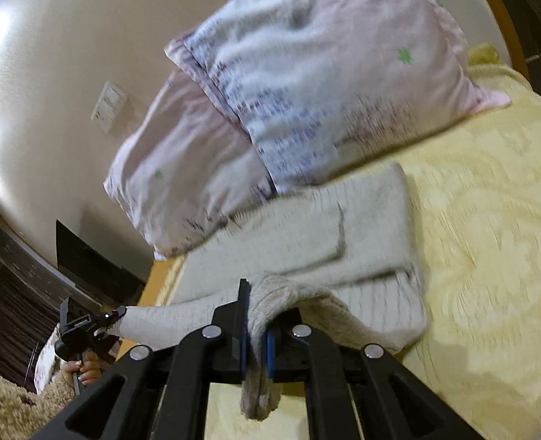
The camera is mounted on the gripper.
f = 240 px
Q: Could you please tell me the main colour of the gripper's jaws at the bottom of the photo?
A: Black
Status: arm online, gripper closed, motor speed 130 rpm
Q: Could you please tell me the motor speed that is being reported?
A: 130 rpm
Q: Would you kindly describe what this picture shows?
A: A black gripper is holding a piece of pale fabric over a bed with a yellow patterned cover, folded cloth and pillows in floral cases.
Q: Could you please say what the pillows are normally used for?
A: Resting the head while sleeping
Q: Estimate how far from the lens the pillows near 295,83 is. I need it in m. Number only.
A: 0.298
